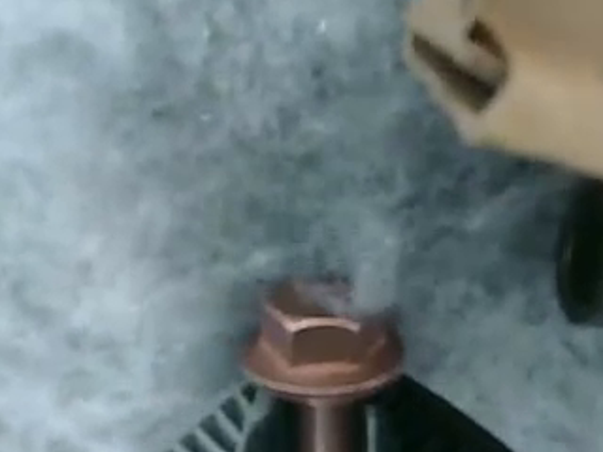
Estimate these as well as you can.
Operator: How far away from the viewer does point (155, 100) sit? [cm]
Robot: 12.0 cm.
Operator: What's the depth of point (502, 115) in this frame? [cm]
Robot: 8.0 cm.
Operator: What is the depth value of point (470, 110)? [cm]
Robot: 8.3 cm.
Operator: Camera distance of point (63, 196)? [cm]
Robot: 12.4 cm.
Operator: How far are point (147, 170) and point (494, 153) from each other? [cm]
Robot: 4.9 cm.
